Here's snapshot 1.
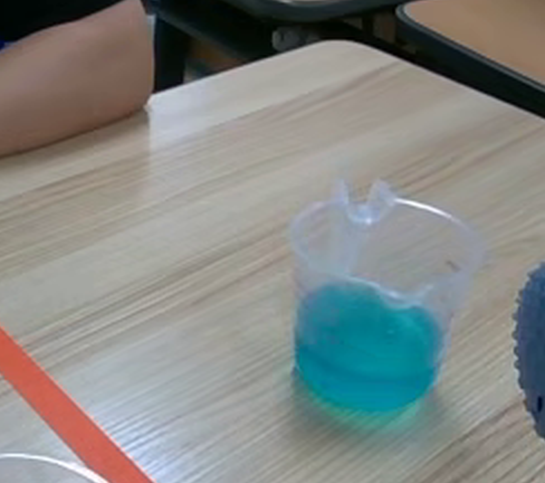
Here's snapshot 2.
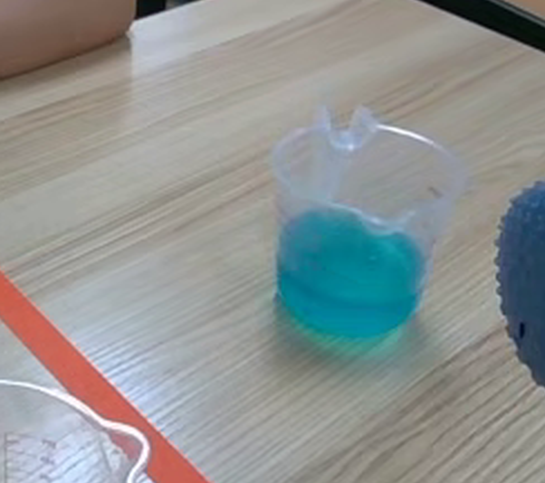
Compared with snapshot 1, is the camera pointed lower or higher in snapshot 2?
Lower.
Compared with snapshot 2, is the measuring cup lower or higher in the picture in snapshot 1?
Lower.
